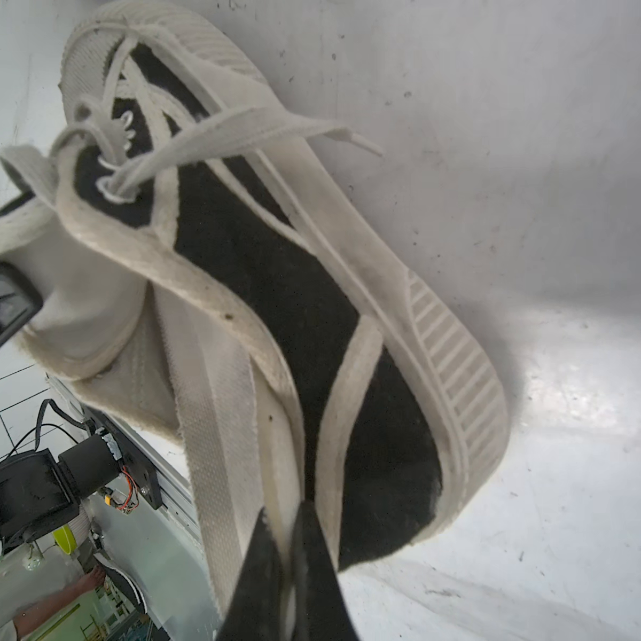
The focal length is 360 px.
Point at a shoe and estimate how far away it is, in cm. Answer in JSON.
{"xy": [182, 190], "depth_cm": 9.6}
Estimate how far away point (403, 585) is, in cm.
18.8
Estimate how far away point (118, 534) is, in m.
0.667
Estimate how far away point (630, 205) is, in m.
0.089
